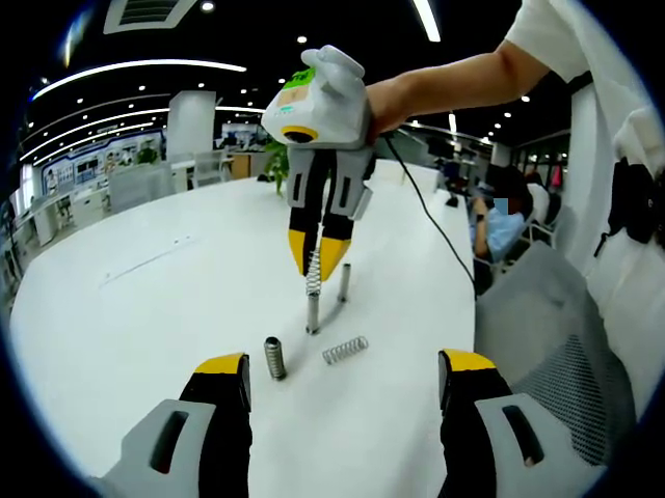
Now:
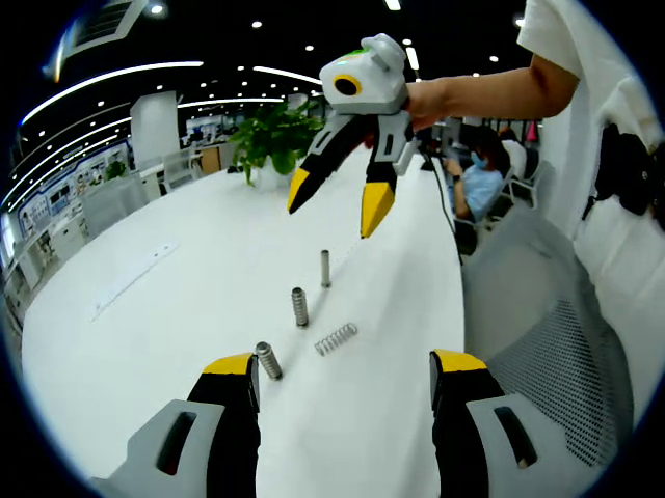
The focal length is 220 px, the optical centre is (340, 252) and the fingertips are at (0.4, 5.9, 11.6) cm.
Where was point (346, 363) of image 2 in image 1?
[353, 375]
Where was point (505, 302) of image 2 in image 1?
[515, 336]
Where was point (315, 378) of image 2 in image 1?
[320, 385]
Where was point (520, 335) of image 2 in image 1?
[529, 369]
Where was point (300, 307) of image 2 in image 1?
[314, 313]
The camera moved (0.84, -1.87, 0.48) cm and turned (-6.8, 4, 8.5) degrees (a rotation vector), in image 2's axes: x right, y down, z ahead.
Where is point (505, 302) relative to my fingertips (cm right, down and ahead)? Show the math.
Match in image 1: (515, 336)
Lens distortion: too large to triangulate
Estimated depth ~ 24.2 cm
Right of the camera ~ 23.4 cm
Down from the camera ~ 7.0 cm
From the fingertips = (right, down, depth) - fingertips = (23.4, 7.0, 24.2) - (0.4, 5.9, 11.6) = (23.0, 1.1, 12.6) cm
Is that point where the fingertips would close? no
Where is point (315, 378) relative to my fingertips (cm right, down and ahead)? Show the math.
Match in image 1: (320, 385)
Lens distortion: large, but it has little effect on this depth
Corrected for the turn = (320, 385) rotated by (6.8, -4, -8.5) degrees = (323, 355)
Disparity in y = 355 - 378 = -23 px
Pixels from centre = 355 - 252 = 103 px
Depth = (focal length * move down - pixels from centre * move ahead) / disparity = (220 * (-1.87) - 103 * 0.48) / (-23) = (-411.4 - 49.44) / (-23) = -460.84 / (-23) = 20.0 cm
Right of the camera ~ -2.6 cm
Down from the camera ~ 13.0 cm
From the fingertips = (right, down, depth) - fingertips = (-2.6, 13.0, 20.0) - (0.4, 5.9, 11.6) = (-3.0, 7.1, 8.4) cm
Is that point where the fingertips would close? no
